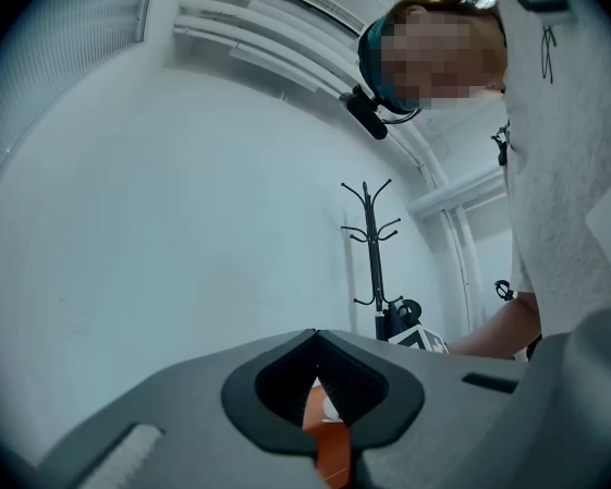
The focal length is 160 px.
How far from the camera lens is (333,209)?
1.039 meters

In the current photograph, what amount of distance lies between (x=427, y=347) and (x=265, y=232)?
72.7 cm

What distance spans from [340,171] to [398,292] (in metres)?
1.049

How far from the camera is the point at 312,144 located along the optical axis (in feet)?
3.816

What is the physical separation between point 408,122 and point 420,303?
187.5cm

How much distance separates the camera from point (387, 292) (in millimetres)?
1054

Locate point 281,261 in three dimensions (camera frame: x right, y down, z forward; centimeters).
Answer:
(-11.2, 8.1, 76.1)

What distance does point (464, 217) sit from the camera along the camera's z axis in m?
1.322

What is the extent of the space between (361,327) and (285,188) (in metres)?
0.907

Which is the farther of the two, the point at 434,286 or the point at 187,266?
the point at 434,286

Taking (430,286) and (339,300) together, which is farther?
(430,286)

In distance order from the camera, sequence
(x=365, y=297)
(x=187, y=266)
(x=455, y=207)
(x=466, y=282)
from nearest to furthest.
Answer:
(x=187, y=266)
(x=365, y=297)
(x=466, y=282)
(x=455, y=207)

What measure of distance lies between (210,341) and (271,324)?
0.823ft

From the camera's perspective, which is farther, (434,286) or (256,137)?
(434,286)

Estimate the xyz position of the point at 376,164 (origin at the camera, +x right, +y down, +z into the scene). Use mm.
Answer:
(758, -879, 1604)

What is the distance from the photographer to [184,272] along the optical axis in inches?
21.77

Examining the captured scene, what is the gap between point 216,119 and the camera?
2.686 ft

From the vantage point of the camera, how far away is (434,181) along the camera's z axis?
162.3 cm

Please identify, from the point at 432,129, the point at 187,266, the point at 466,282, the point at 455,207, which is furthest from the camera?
the point at 432,129

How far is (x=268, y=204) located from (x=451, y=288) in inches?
81.39

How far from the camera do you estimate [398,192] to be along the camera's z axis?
166.8 centimetres

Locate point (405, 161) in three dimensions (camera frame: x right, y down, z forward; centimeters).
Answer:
(144.9, -124.1, 203.1)

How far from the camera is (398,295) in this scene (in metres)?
1.108
